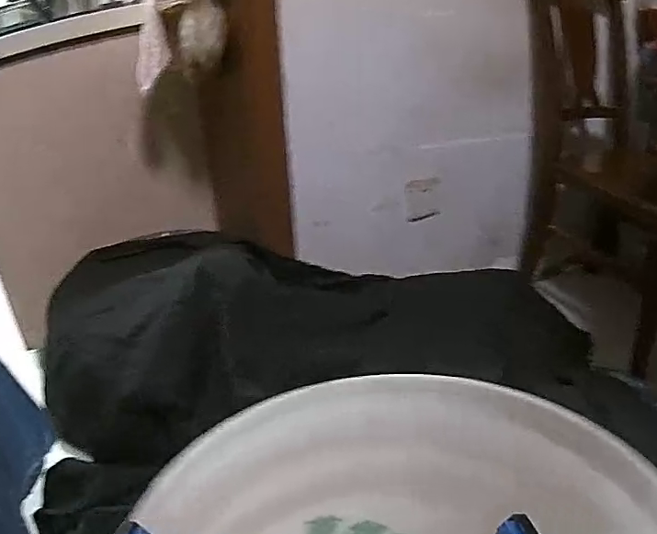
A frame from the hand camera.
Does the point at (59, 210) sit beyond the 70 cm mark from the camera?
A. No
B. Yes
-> B. Yes
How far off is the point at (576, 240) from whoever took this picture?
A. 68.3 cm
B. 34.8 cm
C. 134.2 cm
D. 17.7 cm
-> C. 134.2 cm
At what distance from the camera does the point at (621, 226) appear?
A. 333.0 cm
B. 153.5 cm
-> B. 153.5 cm
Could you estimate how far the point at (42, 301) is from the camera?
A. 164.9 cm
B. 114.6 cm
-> B. 114.6 cm
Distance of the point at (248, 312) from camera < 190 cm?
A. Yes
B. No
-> A. Yes
